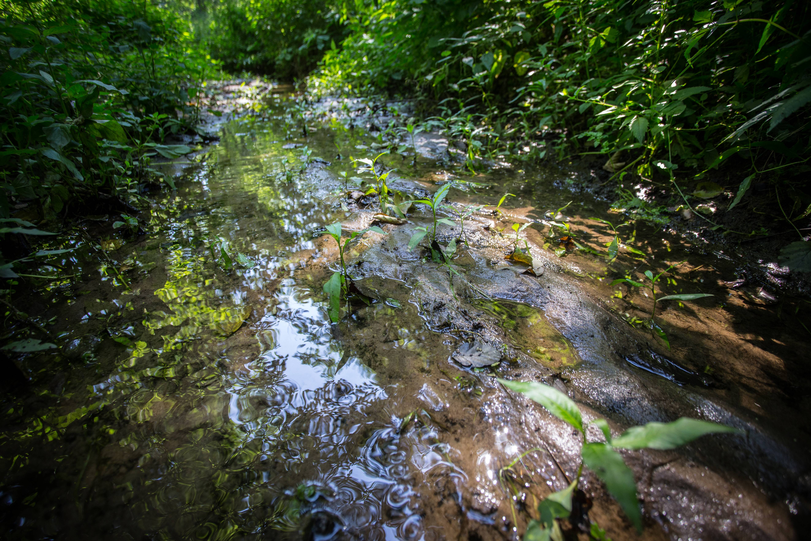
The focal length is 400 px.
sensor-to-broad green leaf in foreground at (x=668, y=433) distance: 34.2 cm
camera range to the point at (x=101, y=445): 43.6 cm
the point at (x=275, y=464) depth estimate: 41.7 cm
